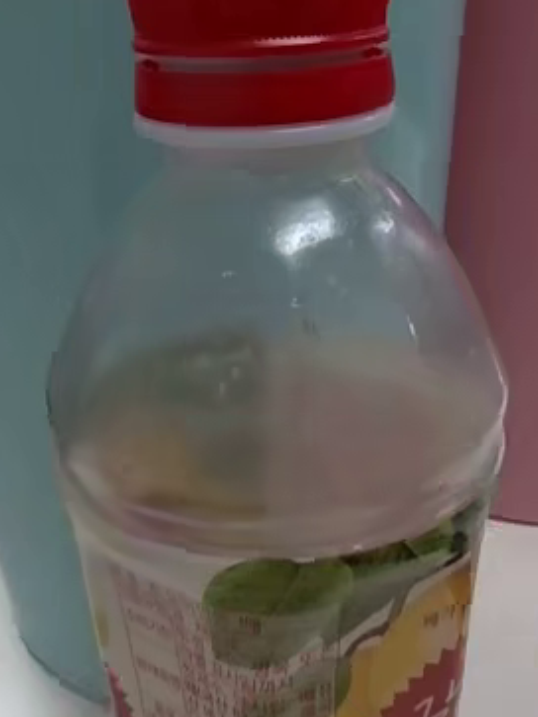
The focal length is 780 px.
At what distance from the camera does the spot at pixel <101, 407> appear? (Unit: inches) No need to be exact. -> ~4in
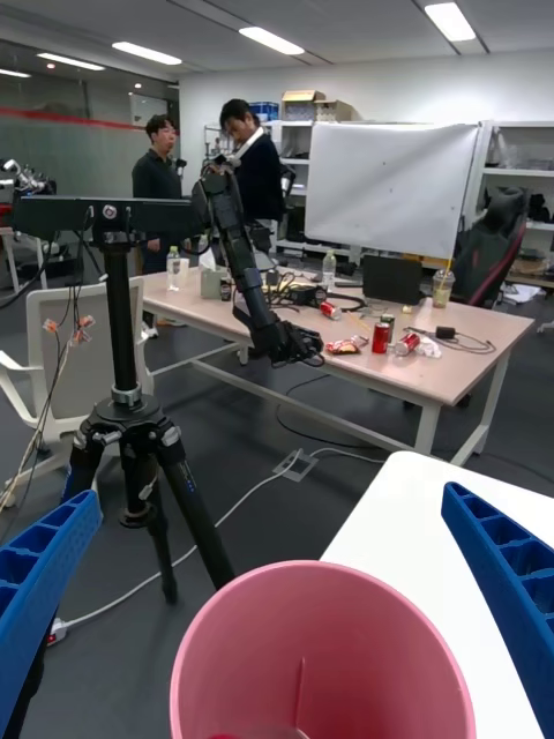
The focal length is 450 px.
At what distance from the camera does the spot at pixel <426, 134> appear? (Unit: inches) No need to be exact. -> ~211in
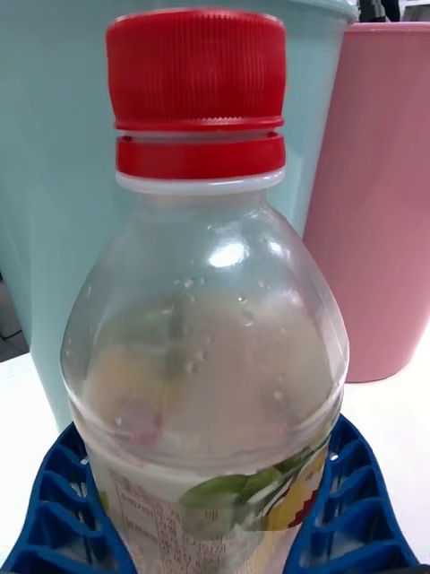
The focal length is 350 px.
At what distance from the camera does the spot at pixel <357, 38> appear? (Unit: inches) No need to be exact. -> ~6in
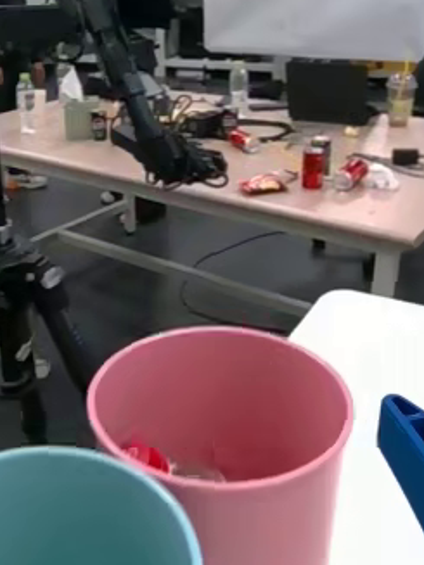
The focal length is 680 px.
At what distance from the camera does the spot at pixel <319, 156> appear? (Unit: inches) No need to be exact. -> ~67in
